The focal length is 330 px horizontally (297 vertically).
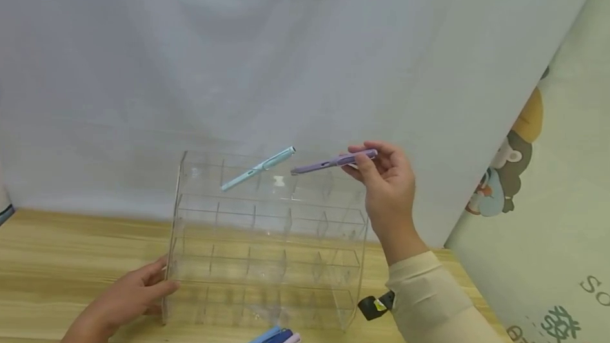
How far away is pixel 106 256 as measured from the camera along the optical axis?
0.606 metres

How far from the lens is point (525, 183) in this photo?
0.701 metres

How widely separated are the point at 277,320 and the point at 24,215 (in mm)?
582

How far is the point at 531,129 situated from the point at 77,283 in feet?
2.992

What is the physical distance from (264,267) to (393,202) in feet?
1.126

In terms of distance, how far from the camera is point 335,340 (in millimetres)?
548

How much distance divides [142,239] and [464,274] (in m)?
0.688

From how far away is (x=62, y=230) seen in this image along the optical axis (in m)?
0.637

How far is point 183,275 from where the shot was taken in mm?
605

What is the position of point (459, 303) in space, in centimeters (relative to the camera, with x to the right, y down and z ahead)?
(16.9, 16.0, 37.6)

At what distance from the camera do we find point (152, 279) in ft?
1.591

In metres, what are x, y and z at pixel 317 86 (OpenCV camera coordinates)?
(0.022, -0.183, 0.646)

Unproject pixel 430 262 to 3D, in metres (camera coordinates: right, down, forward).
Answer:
(0.150, 0.121, 0.408)

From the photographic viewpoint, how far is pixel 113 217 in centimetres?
66.0

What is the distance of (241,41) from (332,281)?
52.9 cm

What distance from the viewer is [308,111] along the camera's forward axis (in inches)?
25.65

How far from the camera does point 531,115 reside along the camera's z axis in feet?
2.233
